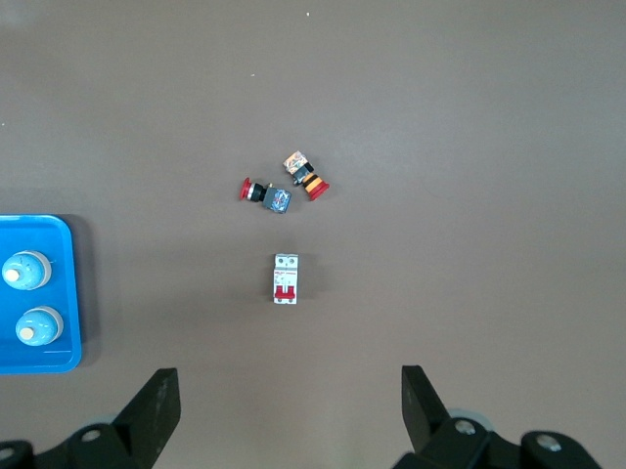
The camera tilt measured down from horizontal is 83 degrees.
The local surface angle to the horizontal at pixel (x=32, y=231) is 2 degrees.
